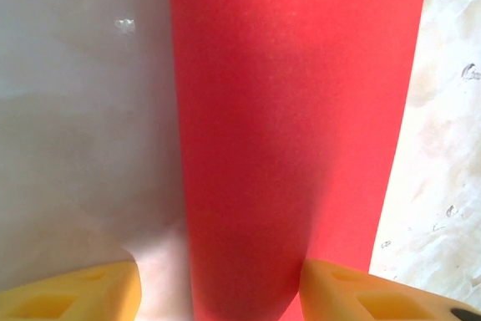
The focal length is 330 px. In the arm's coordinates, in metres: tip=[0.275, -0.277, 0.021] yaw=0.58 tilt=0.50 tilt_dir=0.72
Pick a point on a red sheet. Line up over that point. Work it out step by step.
Red sheet: at (296, 39)
Going straight down, the gripper lands at: (216, 271)
Gap right in the image ~ 0.021 m
Gap up in the image ~ 0.063 m
Image right, in the arm's axes = (cos(yaw), sin(yaw)) = (cos(0.58), sin(0.58)) = (0.836, 0.548)
Image up, in the arm's axes = (-sin(yaw), cos(yaw)) = (-0.548, 0.836)
Move = gap right * image right + gap up * image up = 0.021 * (0.836, 0.548) + 0.063 * (-0.548, 0.836) = (-0.017, 0.064) m
Target = tip + move = (0.275, -0.277) + (-0.017, 0.064) = (0.258, -0.213) m
Distance to move = sqrt((-0.017)**2 + 0.064**2) = 0.066 m
Lined up to begin with (within 0.02 m)? 0.066 >= 0.02, so no
